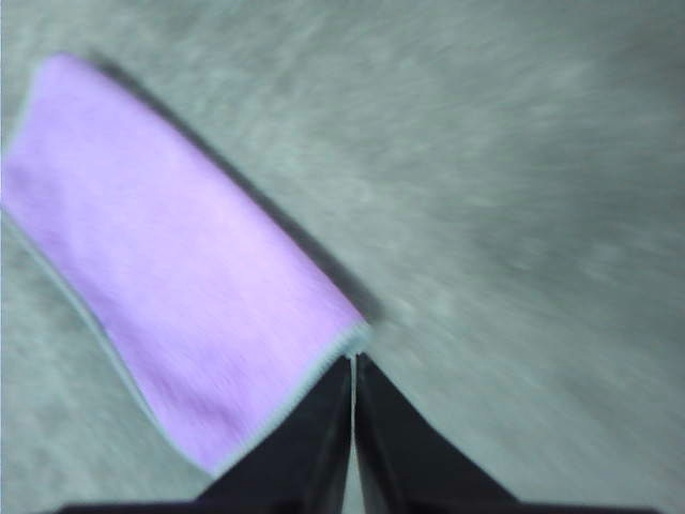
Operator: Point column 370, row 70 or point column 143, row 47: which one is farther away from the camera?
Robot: point column 143, row 47
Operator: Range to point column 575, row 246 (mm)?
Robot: 212
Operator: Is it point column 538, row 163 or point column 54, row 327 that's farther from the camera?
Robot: point column 54, row 327
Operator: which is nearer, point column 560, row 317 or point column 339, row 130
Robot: point column 560, row 317
